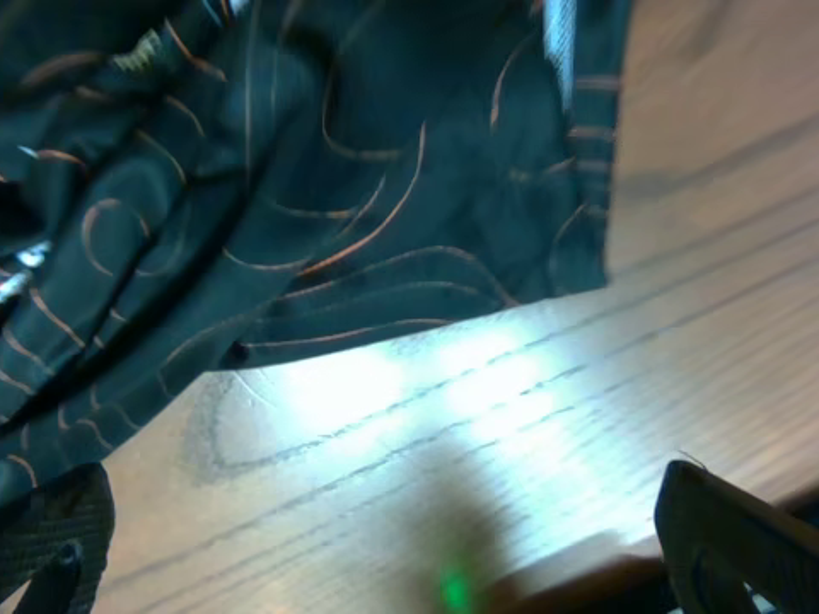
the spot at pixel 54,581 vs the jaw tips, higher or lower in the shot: Lower.
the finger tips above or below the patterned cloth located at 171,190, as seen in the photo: Below.
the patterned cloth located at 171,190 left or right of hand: Left.
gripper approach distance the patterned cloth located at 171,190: 0.08 m.
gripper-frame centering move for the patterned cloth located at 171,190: 0.06 m left, 0.04 m up.
